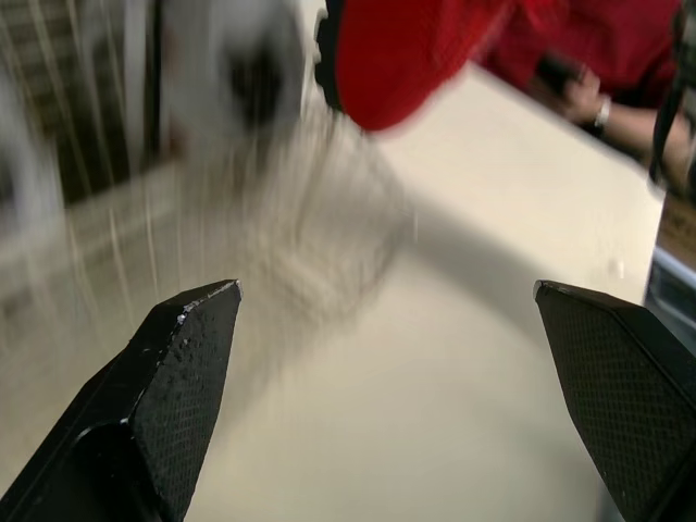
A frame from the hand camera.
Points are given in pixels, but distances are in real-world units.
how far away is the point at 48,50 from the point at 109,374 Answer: ~163 millimeters
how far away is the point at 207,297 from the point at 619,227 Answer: ~514 millimeters
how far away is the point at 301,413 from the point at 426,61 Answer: ~191 millimeters
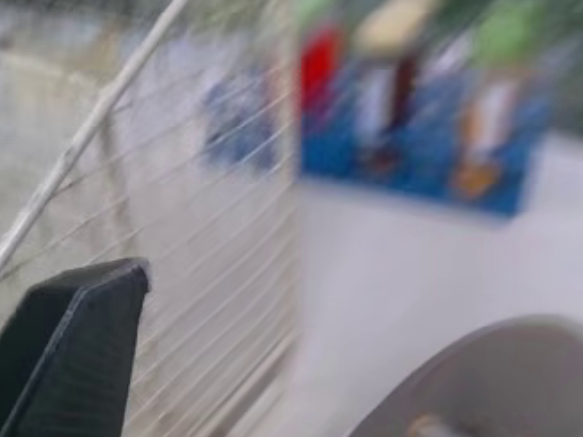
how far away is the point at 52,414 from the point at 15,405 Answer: ~6 millimeters
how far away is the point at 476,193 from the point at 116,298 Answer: ~379 millimeters
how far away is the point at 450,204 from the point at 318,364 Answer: ~159 millimeters
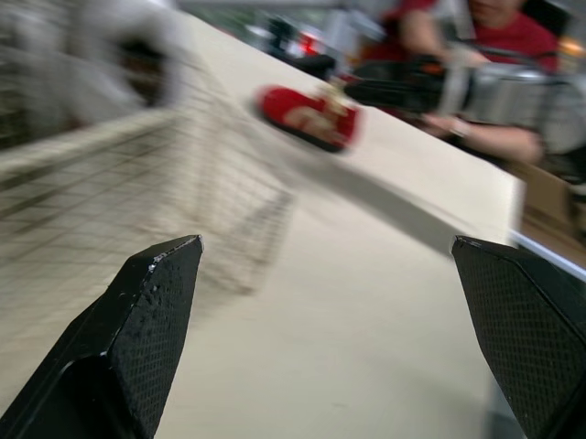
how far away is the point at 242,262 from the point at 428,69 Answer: ~274 millimeters
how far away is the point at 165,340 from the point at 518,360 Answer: ~70 millimeters
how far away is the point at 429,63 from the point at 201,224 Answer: ~285 millimeters
